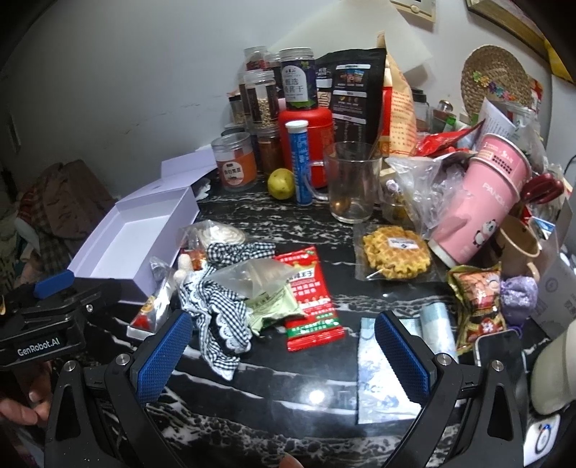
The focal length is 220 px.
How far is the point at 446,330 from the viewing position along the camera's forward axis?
16.1 centimetres

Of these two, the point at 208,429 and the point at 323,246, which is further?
the point at 323,246

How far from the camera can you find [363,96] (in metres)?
0.29

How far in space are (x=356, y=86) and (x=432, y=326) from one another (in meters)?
0.37

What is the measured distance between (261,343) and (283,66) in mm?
409

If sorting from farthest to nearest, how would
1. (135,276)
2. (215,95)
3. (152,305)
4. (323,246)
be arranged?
(215,95) → (323,246) → (135,276) → (152,305)

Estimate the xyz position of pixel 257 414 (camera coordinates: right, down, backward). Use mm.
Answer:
(-25, 156, -162)

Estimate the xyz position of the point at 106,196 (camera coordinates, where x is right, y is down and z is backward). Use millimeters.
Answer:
(-816, -229, -756)

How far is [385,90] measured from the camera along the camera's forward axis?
258 mm

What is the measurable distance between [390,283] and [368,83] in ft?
1.02

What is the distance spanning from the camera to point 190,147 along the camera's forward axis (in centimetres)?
63.9

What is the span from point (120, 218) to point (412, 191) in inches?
22.64

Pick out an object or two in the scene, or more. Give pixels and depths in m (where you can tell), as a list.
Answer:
- red packet (310, 299): 0.238 m
- pink paper cup (482, 202)
- glass mug (353, 184)
- waffle pack (396, 252): 0.244 m
- clear bag (252, 277)
- empty white box (122, 248): 0.367 m

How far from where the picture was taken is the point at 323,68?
0.35 metres

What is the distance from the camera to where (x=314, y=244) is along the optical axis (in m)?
0.31

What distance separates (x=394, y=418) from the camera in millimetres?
137

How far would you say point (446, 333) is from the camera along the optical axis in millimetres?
159

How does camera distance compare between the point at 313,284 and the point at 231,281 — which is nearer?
the point at 231,281
